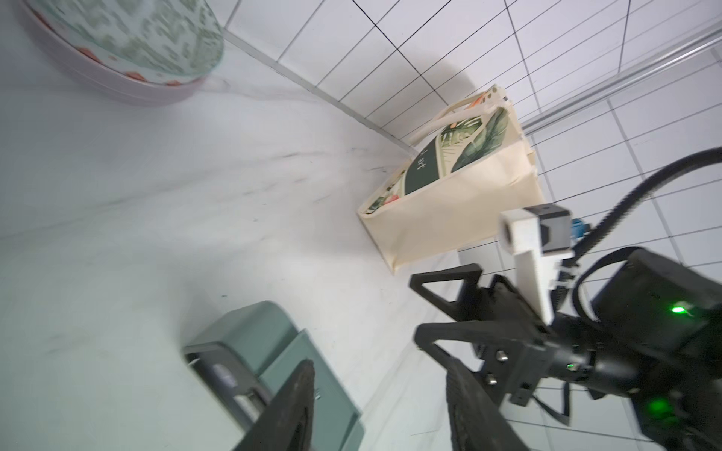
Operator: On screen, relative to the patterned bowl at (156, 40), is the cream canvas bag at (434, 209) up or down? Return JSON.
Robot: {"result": "down"}
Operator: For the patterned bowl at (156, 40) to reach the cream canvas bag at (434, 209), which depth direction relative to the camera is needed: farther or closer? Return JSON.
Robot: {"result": "farther"}
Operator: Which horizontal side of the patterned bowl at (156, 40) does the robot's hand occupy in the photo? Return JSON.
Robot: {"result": "right"}
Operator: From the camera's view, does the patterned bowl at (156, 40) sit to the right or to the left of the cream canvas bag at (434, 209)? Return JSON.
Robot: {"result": "left"}
